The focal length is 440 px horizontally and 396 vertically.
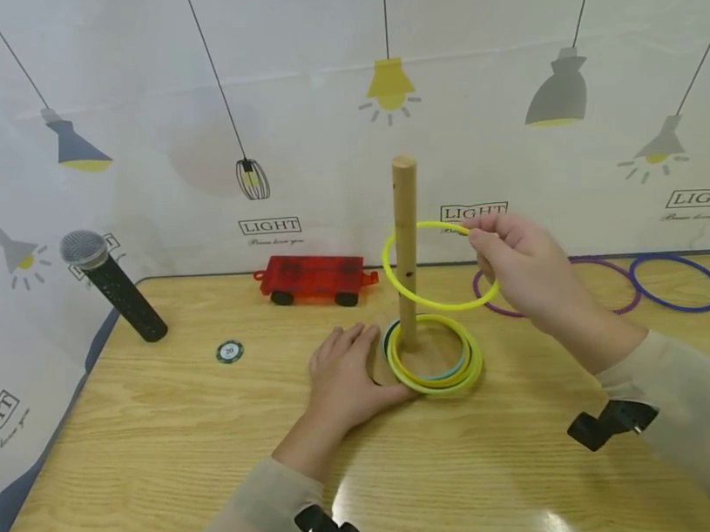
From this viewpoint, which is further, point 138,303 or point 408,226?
point 138,303

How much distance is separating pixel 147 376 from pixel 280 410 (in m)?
0.208

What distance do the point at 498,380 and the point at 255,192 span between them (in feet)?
1.369

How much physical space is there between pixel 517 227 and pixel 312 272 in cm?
35.4

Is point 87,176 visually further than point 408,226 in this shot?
Yes

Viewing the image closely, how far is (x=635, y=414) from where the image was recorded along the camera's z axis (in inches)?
13.96

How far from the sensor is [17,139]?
0.515 metres

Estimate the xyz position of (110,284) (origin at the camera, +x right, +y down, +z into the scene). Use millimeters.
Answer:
(-313, 26, 544)

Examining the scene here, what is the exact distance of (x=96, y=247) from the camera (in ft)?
1.639

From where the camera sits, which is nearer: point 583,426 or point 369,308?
point 583,426

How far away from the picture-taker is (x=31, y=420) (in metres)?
0.506

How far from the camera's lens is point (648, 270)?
0.648 metres

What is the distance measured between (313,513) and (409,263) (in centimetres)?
28.1

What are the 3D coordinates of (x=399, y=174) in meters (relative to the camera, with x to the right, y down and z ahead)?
(0.035, -0.080, 0.344)

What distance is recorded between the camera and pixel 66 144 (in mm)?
526

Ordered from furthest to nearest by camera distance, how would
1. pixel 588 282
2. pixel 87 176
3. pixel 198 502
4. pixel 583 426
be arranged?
1. pixel 588 282
2. pixel 87 176
3. pixel 198 502
4. pixel 583 426

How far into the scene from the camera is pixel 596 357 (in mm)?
367

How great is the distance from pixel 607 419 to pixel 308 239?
439 mm

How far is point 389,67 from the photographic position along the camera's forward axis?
1.513 feet

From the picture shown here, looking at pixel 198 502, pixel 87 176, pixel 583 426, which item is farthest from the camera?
pixel 87 176

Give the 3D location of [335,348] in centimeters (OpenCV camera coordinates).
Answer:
(-2.6, 11.8, 57.1)

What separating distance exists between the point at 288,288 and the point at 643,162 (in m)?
0.501

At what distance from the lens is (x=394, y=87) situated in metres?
0.480
